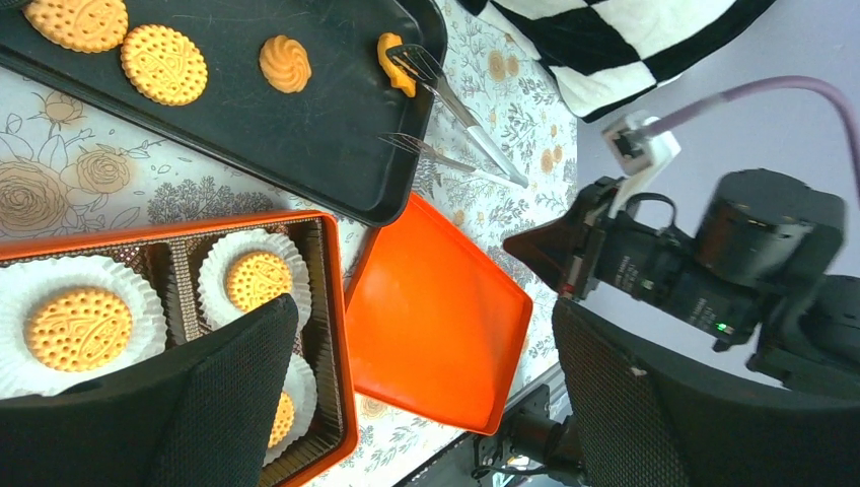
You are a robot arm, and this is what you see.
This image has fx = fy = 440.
Gripper tips nearest to the lid located at 437,306 or the black tray located at 296,139? -> The black tray is the nearer one.
